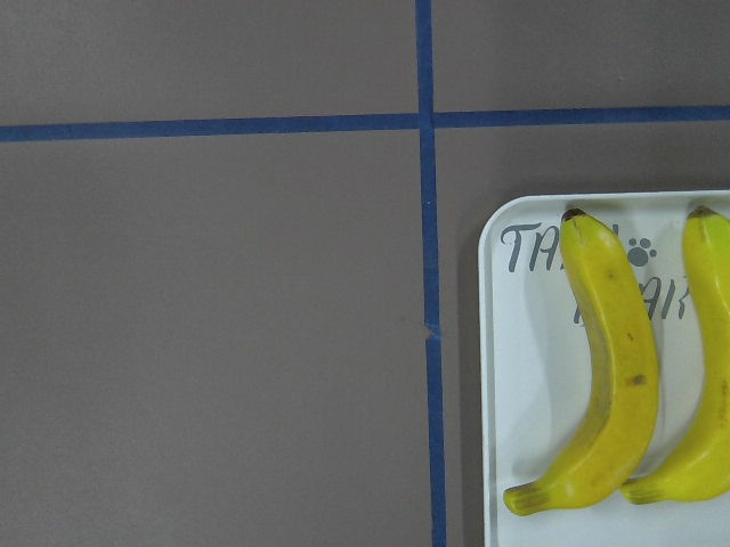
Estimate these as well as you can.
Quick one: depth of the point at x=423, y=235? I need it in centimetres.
around 34.2 centimetres

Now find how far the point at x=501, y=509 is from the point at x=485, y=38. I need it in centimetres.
around 30.7 centimetres

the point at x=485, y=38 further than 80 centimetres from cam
no

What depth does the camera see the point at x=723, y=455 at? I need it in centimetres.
around 32.6 centimetres

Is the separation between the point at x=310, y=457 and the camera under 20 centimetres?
no

